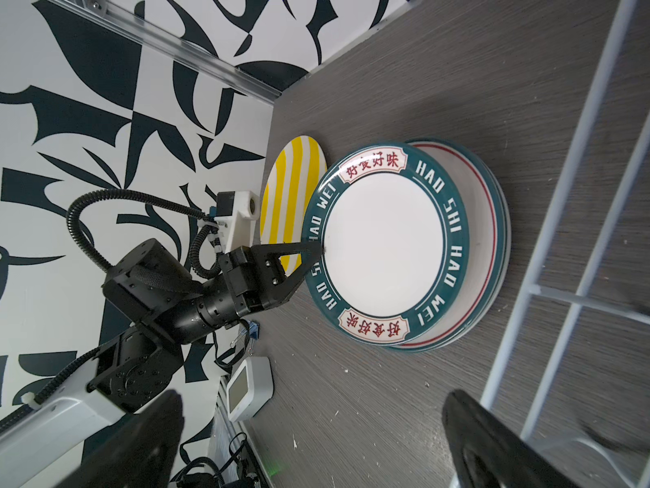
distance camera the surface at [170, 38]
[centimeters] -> Estimated at 58.1 centimeters.
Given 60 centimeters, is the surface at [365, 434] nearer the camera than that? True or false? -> true
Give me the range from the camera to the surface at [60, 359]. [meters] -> Looks like 0.558 meters.
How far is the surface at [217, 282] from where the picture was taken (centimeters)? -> Roughly 30.5 centimeters from the viewpoint.
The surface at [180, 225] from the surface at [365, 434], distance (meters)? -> Estimated: 0.582 meters.
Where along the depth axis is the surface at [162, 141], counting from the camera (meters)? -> About 0.619 meters from the camera.
